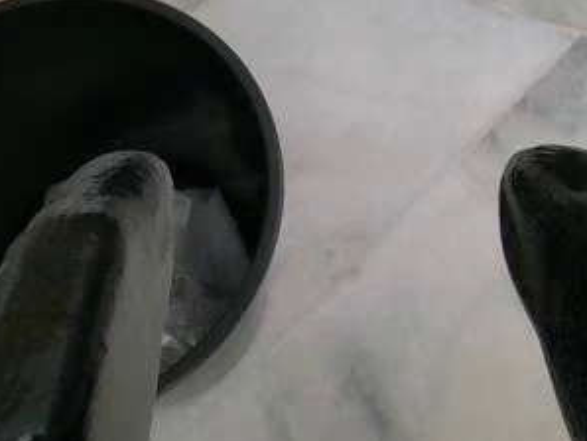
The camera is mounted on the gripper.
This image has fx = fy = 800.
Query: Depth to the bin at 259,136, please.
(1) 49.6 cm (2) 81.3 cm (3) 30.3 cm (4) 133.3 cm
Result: (1) 49.6 cm
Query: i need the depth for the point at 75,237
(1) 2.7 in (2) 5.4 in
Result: (1) 2.7 in
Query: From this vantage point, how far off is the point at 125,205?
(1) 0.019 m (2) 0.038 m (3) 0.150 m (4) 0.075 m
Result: (4) 0.075 m
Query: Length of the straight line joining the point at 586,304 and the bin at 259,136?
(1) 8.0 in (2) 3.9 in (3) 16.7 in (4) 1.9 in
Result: (3) 16.7 in
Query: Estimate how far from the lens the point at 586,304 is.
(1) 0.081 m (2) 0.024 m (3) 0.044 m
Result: (1) 0.081 m
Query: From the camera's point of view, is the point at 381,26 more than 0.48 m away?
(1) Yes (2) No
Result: (1) Yes
